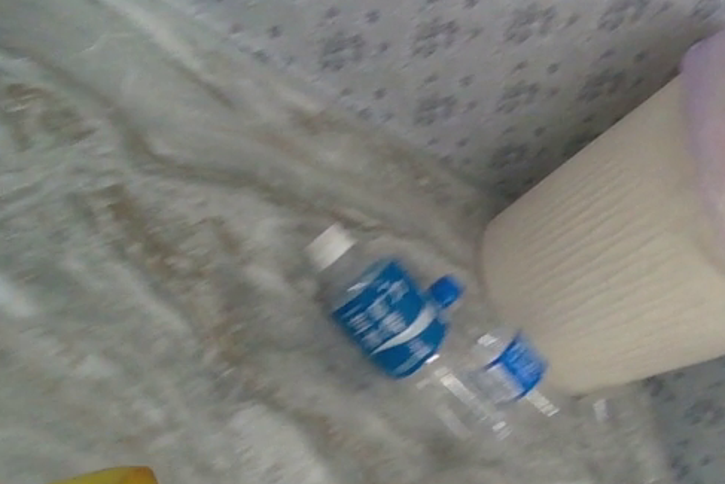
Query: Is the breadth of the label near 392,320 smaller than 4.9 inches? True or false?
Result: True.
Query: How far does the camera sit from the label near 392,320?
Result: Around 400 millimetres.
